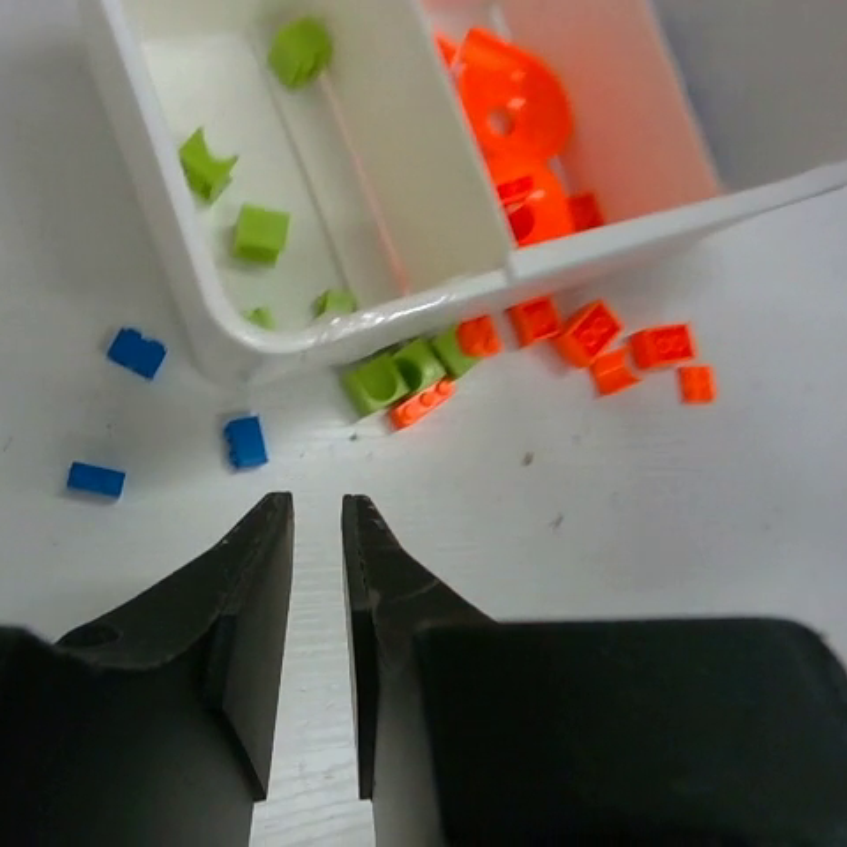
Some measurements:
With a dark bar growing down from the image's top, would the green lego at (300, 53) stay uncovered longer than the small orange lego at (593, 327)?
No

If a cover slid in from the right edge of the image, would the small orange lego at (593, 327) be hidden after or before the green lego at (300, 53)?
Before

Is the blue lego at (140, 353) the wrong answer to 'which is more to the right in this image, the blue lego at (140, 353) or the green lego at (300, 53)?'
Yes

To touch the blue lego at (140, 353) and then the small orange lego at (593, 327), should the gripper travel to the left or right?
Right

